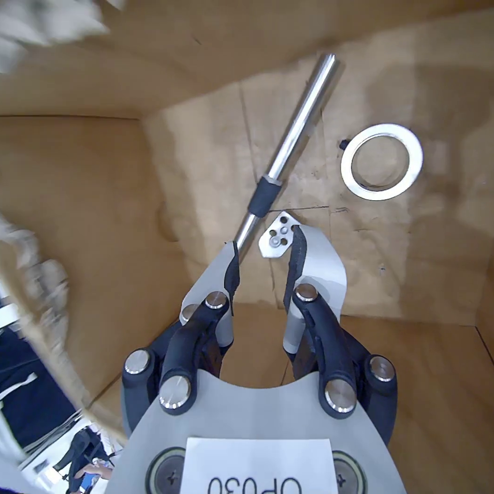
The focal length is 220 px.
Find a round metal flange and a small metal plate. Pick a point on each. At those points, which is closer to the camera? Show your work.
Round metal flange: at (394, 131), depth ≈ 14.2 cm
Small metal plate: at (276, 241), depth ≈ 20.5 cm
Depths: 14.2 < 20.5
Closer: round metal flange
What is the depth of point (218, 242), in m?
0.242
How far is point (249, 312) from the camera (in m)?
0.250
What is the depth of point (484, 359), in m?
0.157
